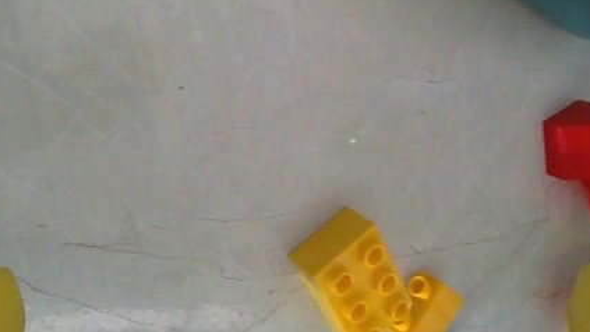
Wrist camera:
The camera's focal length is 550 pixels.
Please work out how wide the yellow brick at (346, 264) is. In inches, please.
1.3 inches
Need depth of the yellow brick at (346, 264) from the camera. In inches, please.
8.1 inches
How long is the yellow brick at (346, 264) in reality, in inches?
2.0 inches
